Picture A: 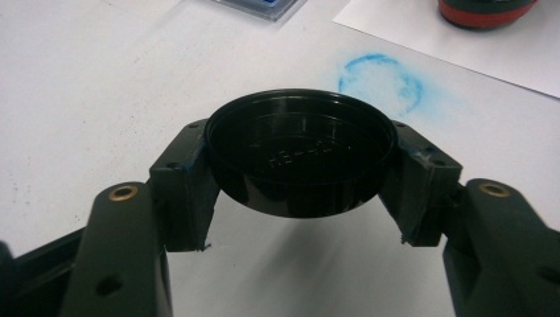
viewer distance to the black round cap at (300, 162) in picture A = 4 in
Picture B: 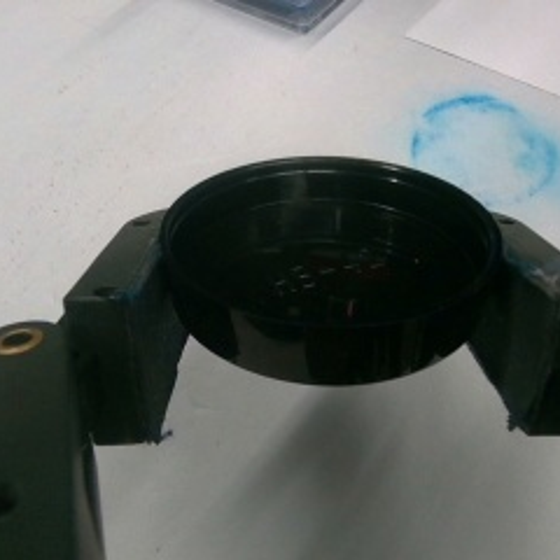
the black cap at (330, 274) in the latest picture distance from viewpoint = 4 in
